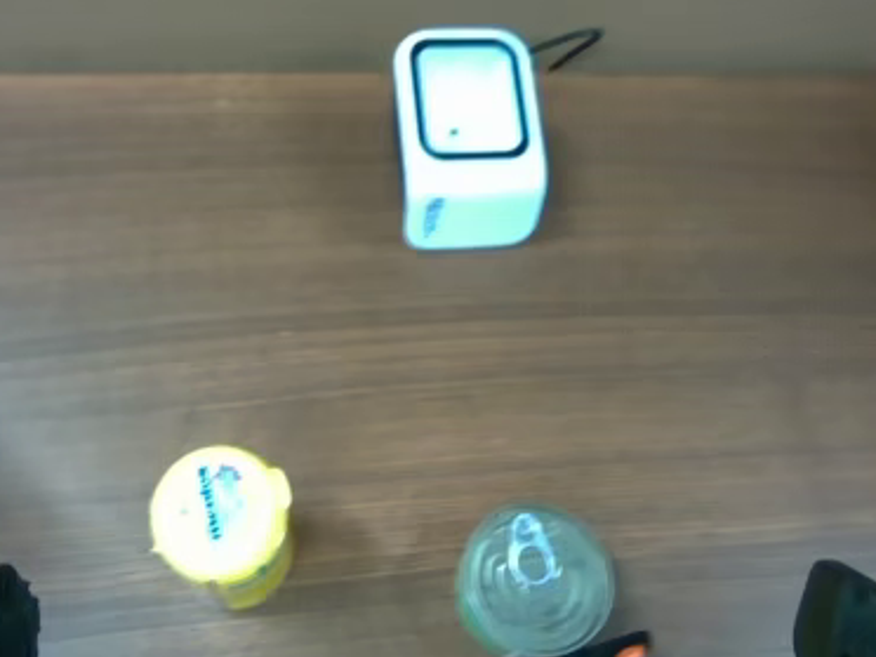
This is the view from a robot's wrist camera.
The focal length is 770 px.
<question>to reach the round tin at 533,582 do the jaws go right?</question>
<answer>yes</answer>
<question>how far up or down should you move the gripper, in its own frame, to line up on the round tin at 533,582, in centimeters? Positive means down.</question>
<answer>20.5</answer>
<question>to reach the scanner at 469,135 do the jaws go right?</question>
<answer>yes</answer>
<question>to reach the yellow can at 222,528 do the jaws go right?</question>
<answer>no</answer>
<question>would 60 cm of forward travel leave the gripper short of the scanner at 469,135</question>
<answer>no</answer>
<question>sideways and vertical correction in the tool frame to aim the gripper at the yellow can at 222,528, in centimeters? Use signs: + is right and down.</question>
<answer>-8.0, 13.8</answer>
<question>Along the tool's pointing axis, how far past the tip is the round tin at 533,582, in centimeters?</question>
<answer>21.7</answer>
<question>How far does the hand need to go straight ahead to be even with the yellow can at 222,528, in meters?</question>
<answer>0.178</answer>
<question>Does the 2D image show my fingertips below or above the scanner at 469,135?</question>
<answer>below</answer>
